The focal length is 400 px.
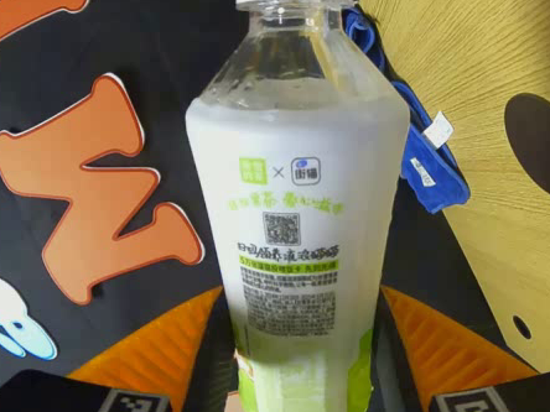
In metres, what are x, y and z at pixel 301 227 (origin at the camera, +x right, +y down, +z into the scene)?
(0.006, 0.006, 0.091)

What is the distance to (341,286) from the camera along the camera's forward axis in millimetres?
104

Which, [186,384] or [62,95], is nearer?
[186,384]

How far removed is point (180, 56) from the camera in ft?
1.91

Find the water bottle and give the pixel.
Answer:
[296,196]

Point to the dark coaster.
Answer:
[548,145]

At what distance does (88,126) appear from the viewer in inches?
23.02

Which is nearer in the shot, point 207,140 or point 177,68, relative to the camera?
point 207,140

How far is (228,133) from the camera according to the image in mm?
82

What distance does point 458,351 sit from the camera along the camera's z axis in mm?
99

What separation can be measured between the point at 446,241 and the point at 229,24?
1.765 feet

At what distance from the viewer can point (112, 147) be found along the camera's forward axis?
1.939 feet

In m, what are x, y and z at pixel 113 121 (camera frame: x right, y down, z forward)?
(-0.262, -0.143, 0.585)

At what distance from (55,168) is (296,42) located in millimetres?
629

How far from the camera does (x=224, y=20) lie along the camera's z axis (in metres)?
0.56

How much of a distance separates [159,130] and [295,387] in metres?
0.56

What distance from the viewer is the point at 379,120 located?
8.2cm

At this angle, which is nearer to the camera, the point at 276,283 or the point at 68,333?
the point at 276,283

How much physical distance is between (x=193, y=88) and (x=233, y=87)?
22.29 inches
